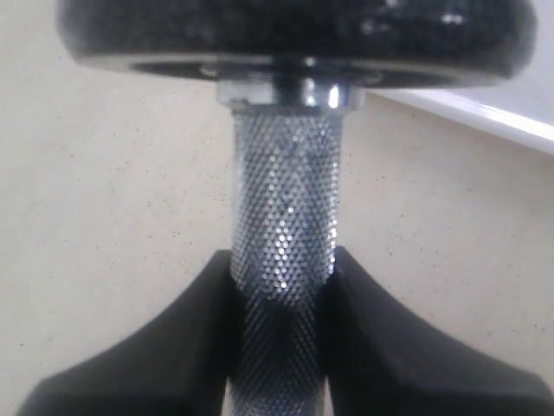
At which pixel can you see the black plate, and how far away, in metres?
[294,35], 0.063 metres

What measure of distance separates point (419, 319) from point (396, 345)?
13 mm

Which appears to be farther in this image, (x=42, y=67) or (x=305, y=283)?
(x=42, y=67)

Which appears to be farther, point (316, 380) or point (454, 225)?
point (454, 225)

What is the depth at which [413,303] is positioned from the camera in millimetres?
206

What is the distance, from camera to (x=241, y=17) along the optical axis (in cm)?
6.2

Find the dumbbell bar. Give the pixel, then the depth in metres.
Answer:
(285, 191), 0.092 metres

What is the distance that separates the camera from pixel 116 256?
0.26m

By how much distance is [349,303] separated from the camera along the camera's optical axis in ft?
0.29

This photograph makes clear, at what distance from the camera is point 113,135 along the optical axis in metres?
0.30

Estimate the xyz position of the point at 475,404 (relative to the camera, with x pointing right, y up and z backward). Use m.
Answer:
(0.026, -0.028, -0.055)

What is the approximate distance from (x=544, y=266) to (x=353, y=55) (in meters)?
0.18

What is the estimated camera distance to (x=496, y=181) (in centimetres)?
22.0

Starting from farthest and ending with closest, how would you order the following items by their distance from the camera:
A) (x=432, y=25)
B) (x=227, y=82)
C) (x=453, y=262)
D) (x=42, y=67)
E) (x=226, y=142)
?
1. (x=42, y=67)
2. (x=226, y=142)
3. (x=453, y=262)
4. (x=227, y=82)
5. (x=432, y=25)

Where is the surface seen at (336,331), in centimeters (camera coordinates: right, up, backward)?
(1.4, -3.2, -9.7)

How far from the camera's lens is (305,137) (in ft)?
0.29

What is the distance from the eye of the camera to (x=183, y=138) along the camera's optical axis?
0.28 m

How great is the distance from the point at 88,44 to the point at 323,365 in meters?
0.09

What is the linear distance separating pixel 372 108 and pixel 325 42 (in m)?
0.20
